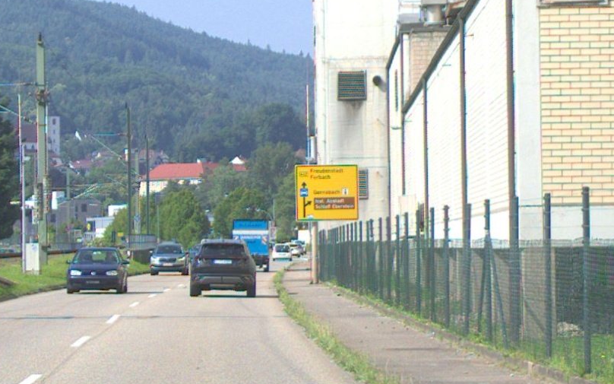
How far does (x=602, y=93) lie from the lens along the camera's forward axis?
107ft

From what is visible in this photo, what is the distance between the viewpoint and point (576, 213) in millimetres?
32540

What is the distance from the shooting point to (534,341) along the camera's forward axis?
3052cm

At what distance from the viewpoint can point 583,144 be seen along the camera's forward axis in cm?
3252

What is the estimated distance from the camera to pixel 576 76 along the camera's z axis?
32.5m

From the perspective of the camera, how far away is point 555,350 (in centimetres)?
3077

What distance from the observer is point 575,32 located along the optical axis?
32.5 meters

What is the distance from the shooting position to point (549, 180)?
32.5 m

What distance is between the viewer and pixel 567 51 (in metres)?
32.5
